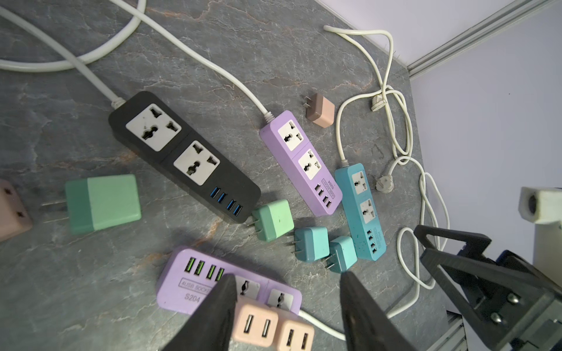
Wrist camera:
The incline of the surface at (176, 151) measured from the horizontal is 1°.
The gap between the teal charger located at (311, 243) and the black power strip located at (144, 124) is 8.2 cm.
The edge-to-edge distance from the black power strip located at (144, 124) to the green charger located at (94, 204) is 1.6 cm.
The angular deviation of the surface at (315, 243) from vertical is 89°.
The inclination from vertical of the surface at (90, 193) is 90°.
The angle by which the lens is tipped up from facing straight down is 34°.
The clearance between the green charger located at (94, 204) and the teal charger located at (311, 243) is 18.7 cm.
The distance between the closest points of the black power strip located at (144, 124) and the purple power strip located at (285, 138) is 6.0 cm.
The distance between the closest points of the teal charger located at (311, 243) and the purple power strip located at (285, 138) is 1.6 cm.
